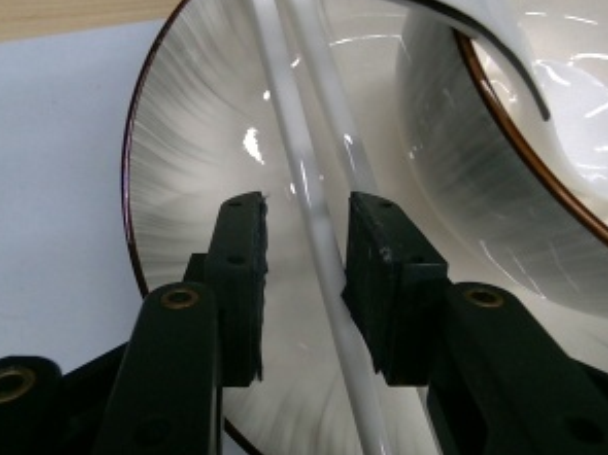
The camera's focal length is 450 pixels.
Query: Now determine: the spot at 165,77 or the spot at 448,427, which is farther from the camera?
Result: the spot at 165,77
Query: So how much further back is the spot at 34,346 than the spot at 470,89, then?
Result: 3.8 cm
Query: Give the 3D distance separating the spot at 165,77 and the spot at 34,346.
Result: 8.2 cm
